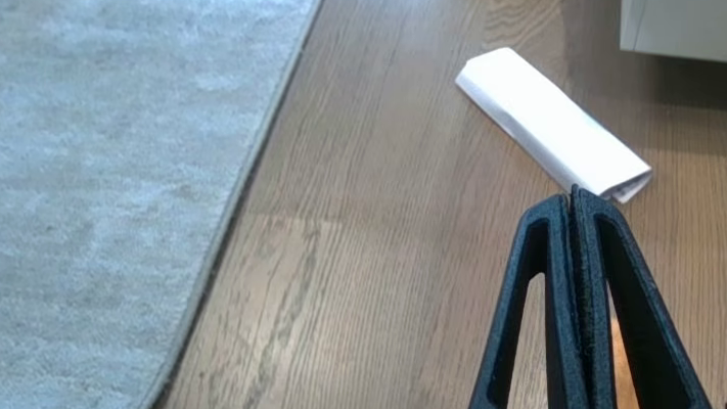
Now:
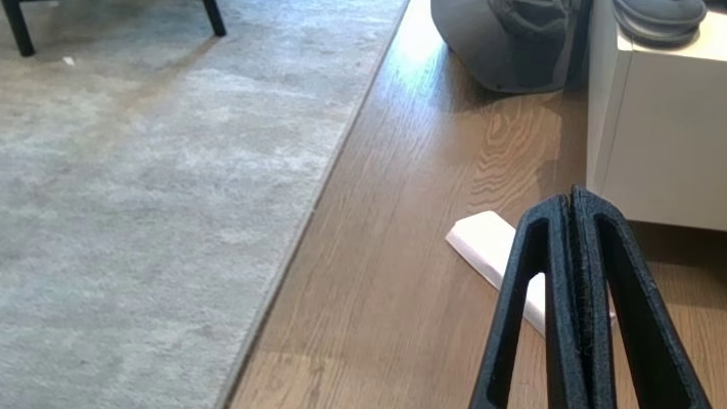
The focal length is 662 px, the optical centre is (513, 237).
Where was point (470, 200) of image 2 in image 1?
[484, 36]
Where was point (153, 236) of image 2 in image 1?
[119, 83]
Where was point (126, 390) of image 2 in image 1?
[99, 258]
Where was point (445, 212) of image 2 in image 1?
[454, 50]
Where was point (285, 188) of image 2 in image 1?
[268, 25]
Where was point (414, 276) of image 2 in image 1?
[420, 126]
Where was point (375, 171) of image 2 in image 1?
[372, 2]
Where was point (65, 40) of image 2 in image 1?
out of view
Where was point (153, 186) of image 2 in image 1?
[115, 24]
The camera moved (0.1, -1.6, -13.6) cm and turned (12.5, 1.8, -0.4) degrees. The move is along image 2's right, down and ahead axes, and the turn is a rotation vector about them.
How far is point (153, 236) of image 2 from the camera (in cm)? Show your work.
In image 1: (119, 83)
Lens distortion: small
With the camera's turn undone = (119, 83) rotated by (-12.5, -1.8, 0.4) degrees = (102, 226)
Parallax in x = 102 - 153 = -51 px
Pixels from centre = 102 - 513 = -411 px
Depth = (focal length × move right - pixels from centre × move ahead) / parallax = (662 × 0.1 - (-411) × (-13.6)) / (-51) = (66.2 - 5589.6) / (-51) = -5523.4 / (-51) = 108.3 cm
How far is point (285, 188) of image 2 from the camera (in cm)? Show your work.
In image 1: (268, 25)
Lens distortion: small
With the camera's turn undone = (268, 25) rotated by (-12.5, -1.8, 0.4) degrees = (256, 173)
Parallax in x = 256 - 285 = -29 px
Pixels from centre = 256 - 513 = -257 px
Depth = (focal length × move right - pixels from centre × move ahead) / parallax = (662 × 0.1 - (-257) × (-13.6)) / (-29) = (66.2 - 3495.2) / (-29) = -3429 / (-29) = 118.2 cm
